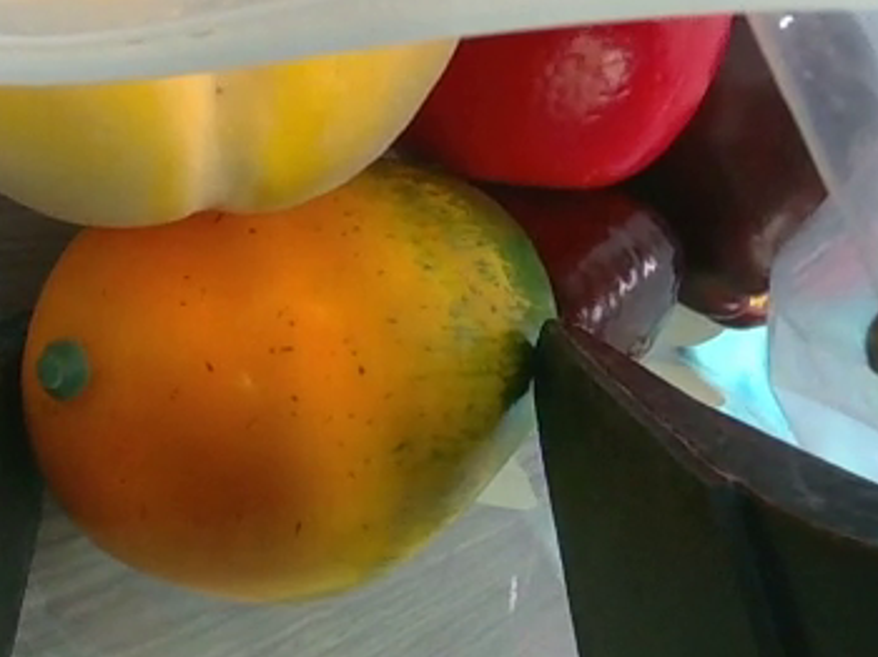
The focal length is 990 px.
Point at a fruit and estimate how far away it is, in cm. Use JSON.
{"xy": [272, 399], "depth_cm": 11.7}
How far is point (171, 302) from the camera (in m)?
0.119
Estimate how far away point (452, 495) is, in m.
0.129
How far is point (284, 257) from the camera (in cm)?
12.2
